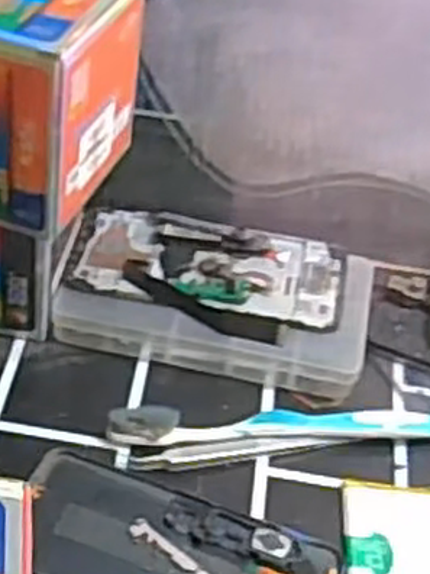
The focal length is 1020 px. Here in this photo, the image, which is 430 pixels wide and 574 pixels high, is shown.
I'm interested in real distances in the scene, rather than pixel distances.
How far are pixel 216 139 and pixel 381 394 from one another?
17.0cm

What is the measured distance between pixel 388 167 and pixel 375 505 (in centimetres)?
19.3

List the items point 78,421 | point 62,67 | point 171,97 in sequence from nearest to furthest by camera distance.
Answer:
1. point 62,67
2. point 78,421
3. point 171,97

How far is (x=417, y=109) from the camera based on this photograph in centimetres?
56.9

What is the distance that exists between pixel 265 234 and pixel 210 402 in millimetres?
117

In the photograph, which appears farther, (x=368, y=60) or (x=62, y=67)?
(x=368, y=60)

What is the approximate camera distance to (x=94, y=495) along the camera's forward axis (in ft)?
1.59

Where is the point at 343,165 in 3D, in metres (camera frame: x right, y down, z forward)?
(0.071, -0.067, 0.594)

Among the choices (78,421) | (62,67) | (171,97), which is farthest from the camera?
(171,97)

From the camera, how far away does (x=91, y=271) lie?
57.4cm

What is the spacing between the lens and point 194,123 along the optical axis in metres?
0.58

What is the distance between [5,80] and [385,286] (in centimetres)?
26.8

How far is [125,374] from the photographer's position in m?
0.55

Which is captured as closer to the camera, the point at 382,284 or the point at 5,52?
the point at 5,52

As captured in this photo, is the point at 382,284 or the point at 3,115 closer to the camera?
the point at 3,115

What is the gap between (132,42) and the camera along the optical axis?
49.8cm

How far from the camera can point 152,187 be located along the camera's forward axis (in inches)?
24.66

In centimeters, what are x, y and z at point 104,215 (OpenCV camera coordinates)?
(-6.6, -4.3, 61.6)

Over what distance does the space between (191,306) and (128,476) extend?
0.358 feet

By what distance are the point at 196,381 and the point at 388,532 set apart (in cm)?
13.2

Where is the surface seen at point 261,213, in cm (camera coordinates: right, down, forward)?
(2.6, -4.2, 61.2)

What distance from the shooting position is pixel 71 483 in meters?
0.49

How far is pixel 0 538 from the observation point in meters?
0.25
